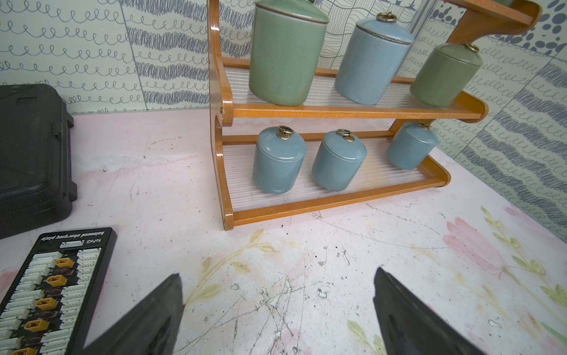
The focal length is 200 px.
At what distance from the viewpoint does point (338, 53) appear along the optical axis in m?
0.598

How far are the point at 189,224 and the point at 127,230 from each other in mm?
74

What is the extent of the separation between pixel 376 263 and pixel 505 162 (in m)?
0.552

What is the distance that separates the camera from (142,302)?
7.5 cm

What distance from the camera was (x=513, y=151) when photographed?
0.528 meters

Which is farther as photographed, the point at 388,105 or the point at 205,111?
the point at 205,111

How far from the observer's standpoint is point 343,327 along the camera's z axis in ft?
0.775

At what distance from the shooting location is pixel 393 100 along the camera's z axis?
34.5cm

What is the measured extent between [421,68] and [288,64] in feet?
0.985

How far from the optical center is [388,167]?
0.465m

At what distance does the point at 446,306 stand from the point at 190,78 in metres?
0.605

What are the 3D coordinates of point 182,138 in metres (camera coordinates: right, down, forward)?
(-0.193, -0.062, 0.395)

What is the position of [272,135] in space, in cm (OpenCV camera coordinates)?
(-1.0, -5.0, 28.7)

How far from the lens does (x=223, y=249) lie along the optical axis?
0.880ft

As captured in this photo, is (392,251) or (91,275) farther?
(392,251)

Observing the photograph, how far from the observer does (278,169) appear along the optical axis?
28.6cm

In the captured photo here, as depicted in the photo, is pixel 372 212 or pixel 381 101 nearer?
pixel 381 101

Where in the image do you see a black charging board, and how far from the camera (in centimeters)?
[52,285], 19.4 centimeters
